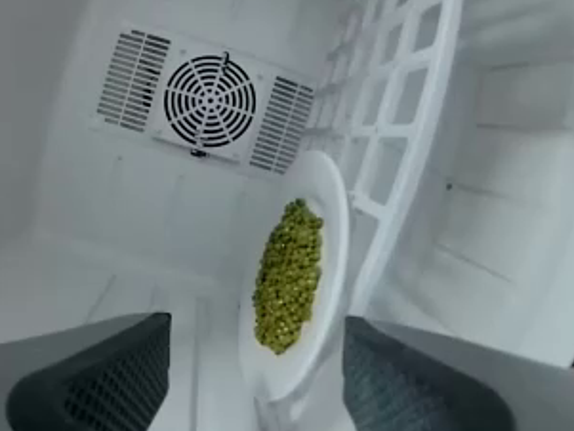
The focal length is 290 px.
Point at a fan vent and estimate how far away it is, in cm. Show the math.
Location: (210, 92)
Endpoints: (209, 56), (209, 147)
Span in the image = 147 − 56 = 91 px
Physical span ≈ 8.4 cm
Depth = focal length × physical span ÷ span in the image = 290 × 8.4 ÷ 91 = 26.8 cm
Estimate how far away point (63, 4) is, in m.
0.19
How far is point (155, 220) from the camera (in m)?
0.26
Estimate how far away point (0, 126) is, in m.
0.17
